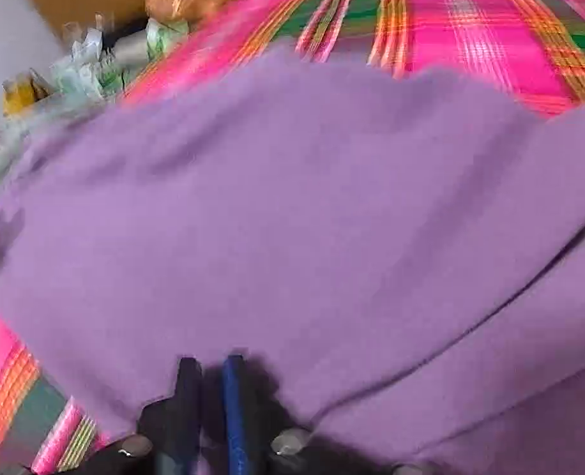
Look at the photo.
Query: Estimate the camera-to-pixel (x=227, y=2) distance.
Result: 105.2 centimetres.
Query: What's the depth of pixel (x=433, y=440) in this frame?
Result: 8.7 centimetres.
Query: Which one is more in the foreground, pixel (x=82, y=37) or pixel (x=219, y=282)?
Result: Pixel (x=219, y=282).
